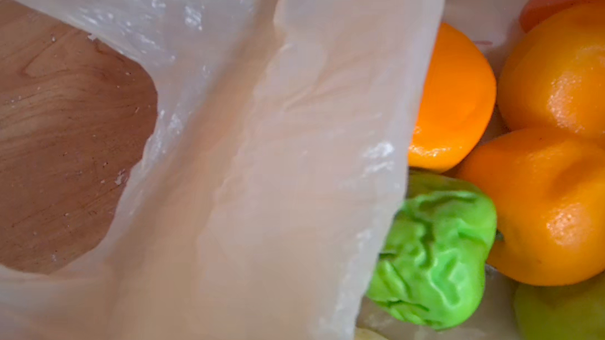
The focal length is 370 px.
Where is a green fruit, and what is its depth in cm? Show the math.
Pixel: (427, 282)
Edges: (415, 322), (461, 180)
Apparent size = √((461 - 415)² + (322 - 180)²) = 149 px
Actual size ≈ 6.3 cm
Distance = focal length · actual size / apparent size = 370 · 6.3 / 149 = 15.6 cm
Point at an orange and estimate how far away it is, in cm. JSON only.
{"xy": [557, 185], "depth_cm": 16.6}
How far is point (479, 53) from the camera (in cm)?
18.7
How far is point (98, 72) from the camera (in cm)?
20.7
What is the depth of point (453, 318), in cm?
15.7
